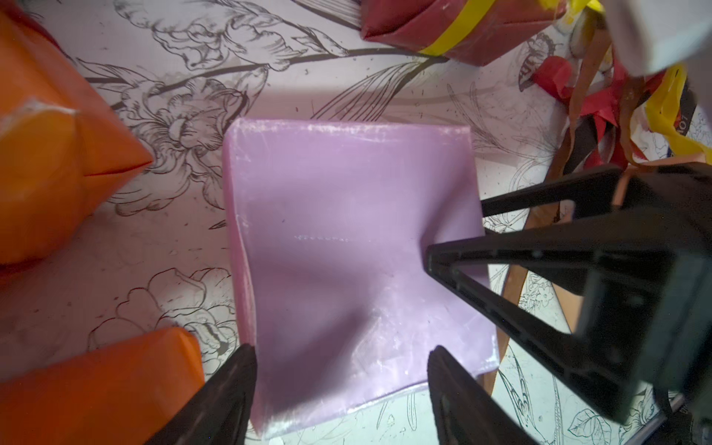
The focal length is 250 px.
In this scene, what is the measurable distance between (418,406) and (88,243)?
26.0 cm

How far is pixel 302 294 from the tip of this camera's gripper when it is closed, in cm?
3.0

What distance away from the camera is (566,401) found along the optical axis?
25.1 cm

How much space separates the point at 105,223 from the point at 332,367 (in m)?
0.161

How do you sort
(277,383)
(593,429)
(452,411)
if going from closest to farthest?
(452,411) < (277,383) < (593,429)

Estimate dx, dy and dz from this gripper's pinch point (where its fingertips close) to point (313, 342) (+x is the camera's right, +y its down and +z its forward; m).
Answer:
(-0.013, 0.001, 0.014)

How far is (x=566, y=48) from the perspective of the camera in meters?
0.285

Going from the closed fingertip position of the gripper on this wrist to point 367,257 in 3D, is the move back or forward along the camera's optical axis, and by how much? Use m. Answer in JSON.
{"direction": "forward", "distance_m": 0.024}

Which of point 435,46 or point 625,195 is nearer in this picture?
point 625,195

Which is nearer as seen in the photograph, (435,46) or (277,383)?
(277,383)

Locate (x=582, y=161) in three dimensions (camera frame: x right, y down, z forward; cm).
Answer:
(24.8, -5.6, 25.9)

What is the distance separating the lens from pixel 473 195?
140 mm

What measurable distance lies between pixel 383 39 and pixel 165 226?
8.19 inches

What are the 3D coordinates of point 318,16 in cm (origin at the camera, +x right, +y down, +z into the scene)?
(-2.0, -15.4, 20.3)

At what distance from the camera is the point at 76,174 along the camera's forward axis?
0.380 ft

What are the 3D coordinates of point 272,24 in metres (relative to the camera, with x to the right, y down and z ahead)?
(-0.055, -0.140, 0.192)

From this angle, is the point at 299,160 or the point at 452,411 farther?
the point at 299,160

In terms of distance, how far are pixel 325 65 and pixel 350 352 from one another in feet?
0.640

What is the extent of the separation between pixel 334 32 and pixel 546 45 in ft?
0.808

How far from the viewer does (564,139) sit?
0.272m

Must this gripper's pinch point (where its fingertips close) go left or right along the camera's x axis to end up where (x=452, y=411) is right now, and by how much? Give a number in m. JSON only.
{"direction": "right", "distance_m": 0.034}

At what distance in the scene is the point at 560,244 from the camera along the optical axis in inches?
3.33

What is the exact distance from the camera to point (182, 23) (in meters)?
0.174

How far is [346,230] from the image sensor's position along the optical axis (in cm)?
11.6

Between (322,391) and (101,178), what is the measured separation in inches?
5.87

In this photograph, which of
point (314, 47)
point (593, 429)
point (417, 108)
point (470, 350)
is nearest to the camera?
point (470, 350)

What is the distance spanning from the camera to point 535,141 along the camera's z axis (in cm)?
26.3
